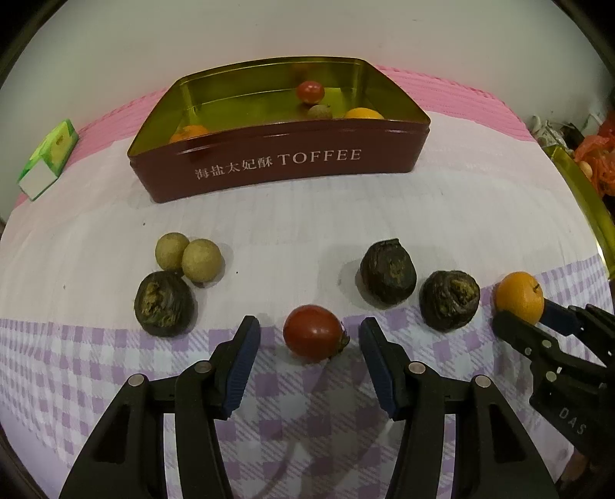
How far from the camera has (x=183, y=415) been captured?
5.0cm

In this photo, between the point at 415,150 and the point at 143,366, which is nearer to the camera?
the point at 143,366

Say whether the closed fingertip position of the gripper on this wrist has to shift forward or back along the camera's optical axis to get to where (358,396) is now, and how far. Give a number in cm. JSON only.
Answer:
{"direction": "back", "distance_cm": 2.2}

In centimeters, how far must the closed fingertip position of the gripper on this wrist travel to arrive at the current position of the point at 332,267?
3.5

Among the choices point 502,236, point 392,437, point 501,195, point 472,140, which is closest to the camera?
point 392,437

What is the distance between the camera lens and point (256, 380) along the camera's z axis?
0.368 ft

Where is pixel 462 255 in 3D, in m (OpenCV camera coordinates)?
(0.113, -0.003, 0.148)

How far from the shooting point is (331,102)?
0.771ft

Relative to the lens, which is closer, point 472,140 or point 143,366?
point 143,366

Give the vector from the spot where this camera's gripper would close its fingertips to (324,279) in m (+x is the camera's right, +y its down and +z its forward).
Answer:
(0.010, -0.023, 0.008)

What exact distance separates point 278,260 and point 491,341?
0.512 ft

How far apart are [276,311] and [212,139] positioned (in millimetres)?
113

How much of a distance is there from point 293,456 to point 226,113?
315 mm

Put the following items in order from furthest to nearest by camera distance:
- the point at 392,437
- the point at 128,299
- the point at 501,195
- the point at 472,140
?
the point at 472,140
the point at 501,195
the point at 128,299
the point at 392,437

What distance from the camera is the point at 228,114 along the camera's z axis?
8.73 inches

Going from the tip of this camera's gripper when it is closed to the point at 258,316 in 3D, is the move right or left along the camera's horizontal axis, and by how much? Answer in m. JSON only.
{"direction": "left", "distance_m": 0.028}

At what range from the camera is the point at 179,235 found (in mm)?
129

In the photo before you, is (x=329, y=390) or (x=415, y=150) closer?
(x=329, y=390)

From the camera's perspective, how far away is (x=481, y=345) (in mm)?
119

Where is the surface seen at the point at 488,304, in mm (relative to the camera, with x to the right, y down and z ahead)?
(128, 32, 132)

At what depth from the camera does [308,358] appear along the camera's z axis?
4.19 inches

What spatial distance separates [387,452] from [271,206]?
0.570ft

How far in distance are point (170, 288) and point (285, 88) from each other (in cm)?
27.6

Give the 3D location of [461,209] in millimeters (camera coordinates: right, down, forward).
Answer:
(130, -43, 168)

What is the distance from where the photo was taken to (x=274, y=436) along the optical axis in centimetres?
9.8

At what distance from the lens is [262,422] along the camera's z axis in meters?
0.102
